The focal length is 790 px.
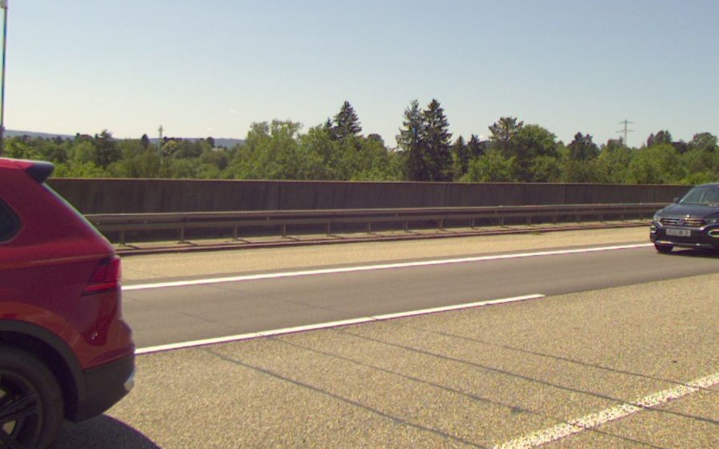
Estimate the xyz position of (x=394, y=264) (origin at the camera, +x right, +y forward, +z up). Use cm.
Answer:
(64, 1452, -70)

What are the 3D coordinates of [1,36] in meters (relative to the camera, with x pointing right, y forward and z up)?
(-6.82, 14.85, 3.44)

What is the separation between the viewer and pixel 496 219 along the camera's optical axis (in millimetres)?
24767

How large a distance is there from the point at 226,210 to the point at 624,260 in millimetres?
8952

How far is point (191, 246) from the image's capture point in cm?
1624

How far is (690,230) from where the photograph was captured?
1654cm

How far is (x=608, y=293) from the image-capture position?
10618mm

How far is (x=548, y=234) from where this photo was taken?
22.2m

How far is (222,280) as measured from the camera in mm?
11715

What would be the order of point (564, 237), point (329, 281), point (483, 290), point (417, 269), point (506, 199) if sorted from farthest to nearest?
point (506, 199)
point (564, 237)
point (417, 269)
point (329, 281)
point (483, 290)

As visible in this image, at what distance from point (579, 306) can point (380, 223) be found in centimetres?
1242

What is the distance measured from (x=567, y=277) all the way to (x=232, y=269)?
5.36m

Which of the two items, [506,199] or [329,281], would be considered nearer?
[329,281]

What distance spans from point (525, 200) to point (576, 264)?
11.6 m

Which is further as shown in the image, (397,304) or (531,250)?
(531,250)

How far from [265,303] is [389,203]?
1271cm

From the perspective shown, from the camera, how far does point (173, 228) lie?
1770 cm

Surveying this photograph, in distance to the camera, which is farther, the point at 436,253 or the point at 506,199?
the point at 506,199

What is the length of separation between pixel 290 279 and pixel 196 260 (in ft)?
11.1

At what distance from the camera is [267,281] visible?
11572mm

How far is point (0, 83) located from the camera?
48.8 ft

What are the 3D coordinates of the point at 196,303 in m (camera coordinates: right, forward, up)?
(-1.94, 9.48, -0.91)

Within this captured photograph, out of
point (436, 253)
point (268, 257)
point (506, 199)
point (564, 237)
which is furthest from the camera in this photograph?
point (506, 199)
